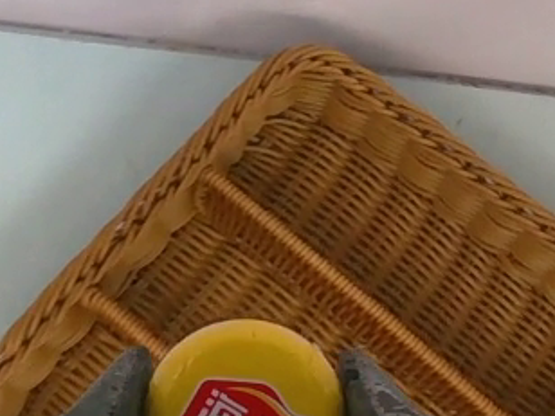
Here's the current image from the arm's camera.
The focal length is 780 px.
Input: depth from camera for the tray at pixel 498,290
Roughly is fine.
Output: 45 cm
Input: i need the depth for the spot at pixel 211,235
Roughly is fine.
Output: 45 cm
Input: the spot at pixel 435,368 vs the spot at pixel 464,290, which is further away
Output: The spot at pixel 464,290
